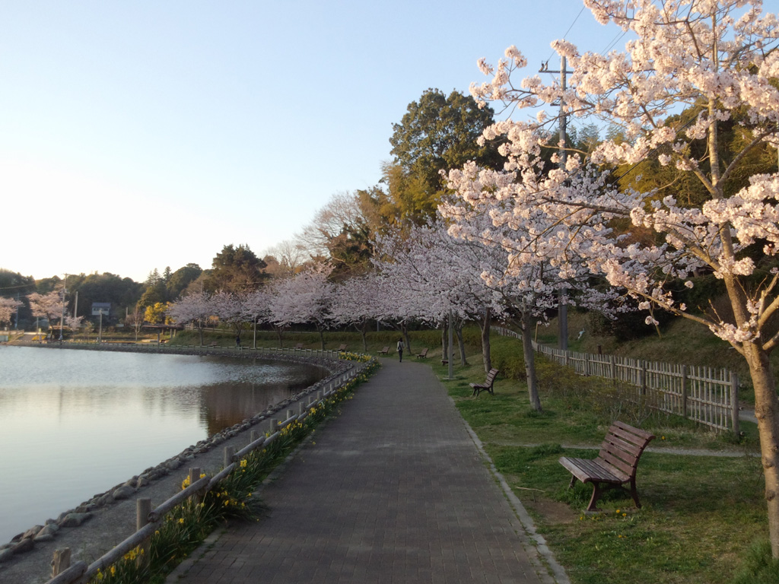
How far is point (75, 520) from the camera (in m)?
7.254
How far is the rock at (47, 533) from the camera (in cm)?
686.3
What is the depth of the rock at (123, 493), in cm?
852.3
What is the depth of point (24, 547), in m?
6.285
